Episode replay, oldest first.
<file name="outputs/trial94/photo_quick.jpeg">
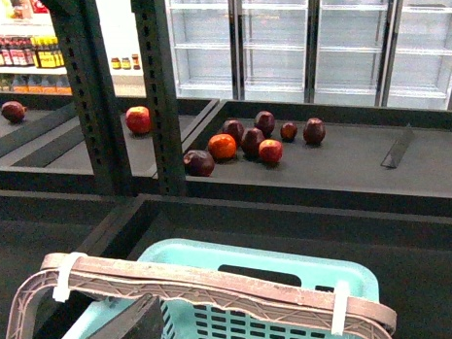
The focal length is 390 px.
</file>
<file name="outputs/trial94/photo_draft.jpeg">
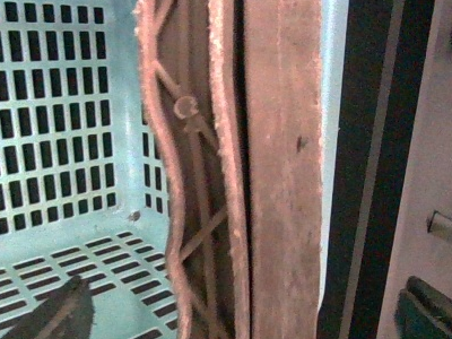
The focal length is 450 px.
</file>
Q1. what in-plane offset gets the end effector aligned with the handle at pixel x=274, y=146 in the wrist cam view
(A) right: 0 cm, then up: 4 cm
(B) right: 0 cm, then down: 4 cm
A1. (A) right: 0 cm, then up: 4 cm

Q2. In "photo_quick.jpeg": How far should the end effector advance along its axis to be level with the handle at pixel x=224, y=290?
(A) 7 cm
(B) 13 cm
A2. (B) 13 cm

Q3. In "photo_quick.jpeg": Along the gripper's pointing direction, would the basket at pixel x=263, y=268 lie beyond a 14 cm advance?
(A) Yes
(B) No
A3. (A) Yes

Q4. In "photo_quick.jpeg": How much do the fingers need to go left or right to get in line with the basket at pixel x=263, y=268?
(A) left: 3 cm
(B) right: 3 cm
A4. (A) left: 3 cm

